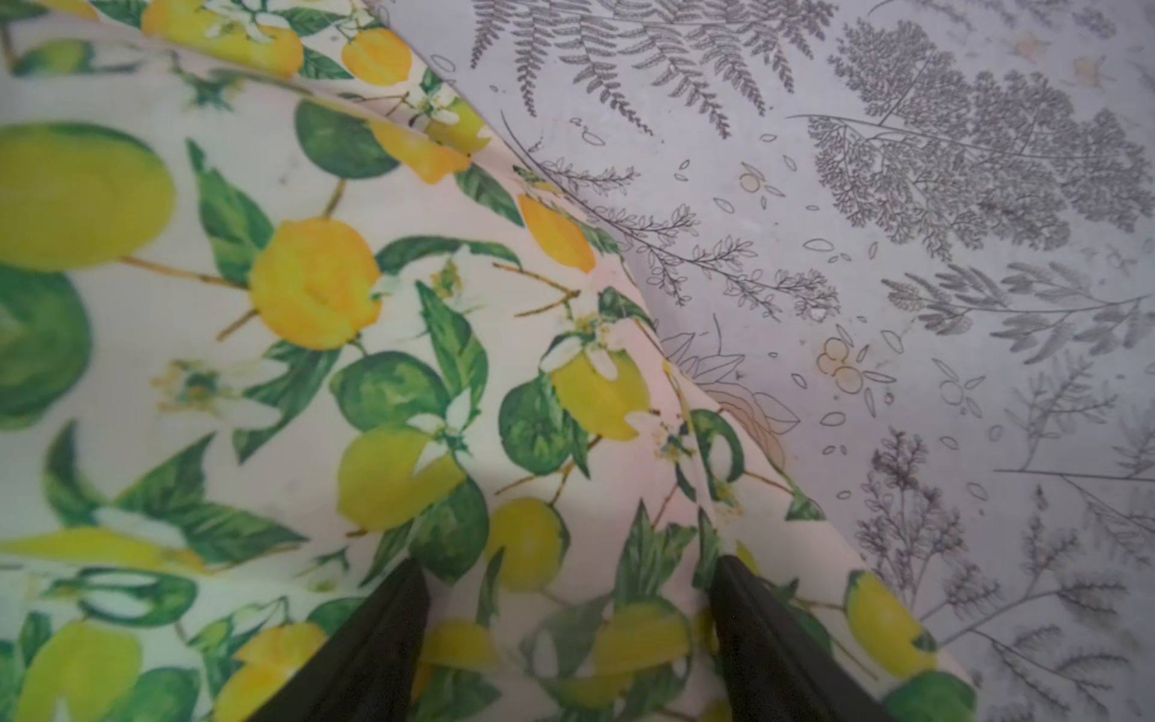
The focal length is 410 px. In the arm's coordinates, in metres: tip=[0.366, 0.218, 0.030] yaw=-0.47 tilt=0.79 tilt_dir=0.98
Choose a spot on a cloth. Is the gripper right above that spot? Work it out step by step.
Cloth: at (313, 313)
Spot straight below the gripper: (572, 585)
Error right in the picture ≈ -0.056 m
Error up in the picture ≈ 0.051 m
Picture right, in the arm's axes = (cos(yaw), sin(yaw)) = (cos(-0.47), sin(-0.47)) = (0.892, -0.453)
Picture up, in the arm's axes = (-sin(yaw), cos(yaw)) = (0.453, 0.892)
Move = error right × picture right + error up × picture up = -0.056 × (0.892, -0.453) + 0.051 × (0.453, 0.892) = (-0.027, 0.071) m
Target = tip + move = (0.366, 0.218) + (-0.027, 0.071) = (0.339, 0.289) m
Length of the move = √((-0.027)² + 0.071²) = 0.076 m
Lined up (within 0.02 m)? 0.076 ≥ 0.02, so no
